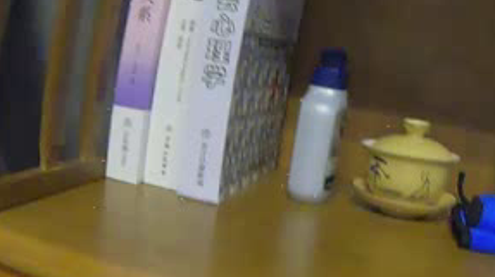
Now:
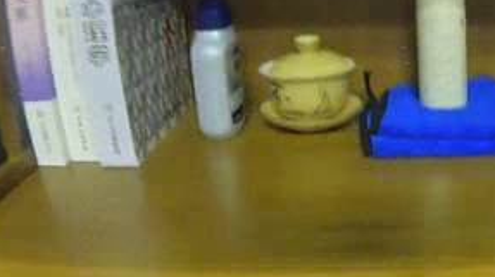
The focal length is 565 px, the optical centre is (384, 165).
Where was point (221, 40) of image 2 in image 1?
[334, 100]
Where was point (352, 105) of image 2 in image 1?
[445, 200]
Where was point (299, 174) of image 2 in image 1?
[381, 249]
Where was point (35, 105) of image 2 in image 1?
[125, 112]
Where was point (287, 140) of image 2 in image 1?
[373, 218]
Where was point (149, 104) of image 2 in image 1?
[242, 147]
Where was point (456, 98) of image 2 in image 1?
out of view
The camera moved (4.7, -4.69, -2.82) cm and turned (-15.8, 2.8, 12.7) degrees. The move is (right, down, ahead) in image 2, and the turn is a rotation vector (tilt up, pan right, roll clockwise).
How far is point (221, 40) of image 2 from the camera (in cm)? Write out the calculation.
Match in image 1: (334, 100)
Lens distortion: too large to triangulate
Depth ≈ 43.1 cm
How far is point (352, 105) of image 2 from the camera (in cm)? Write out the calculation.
Match in image 1: (445, 200)
Lens distortion: too large to triangulate
Depth ≈ 49.1 cm
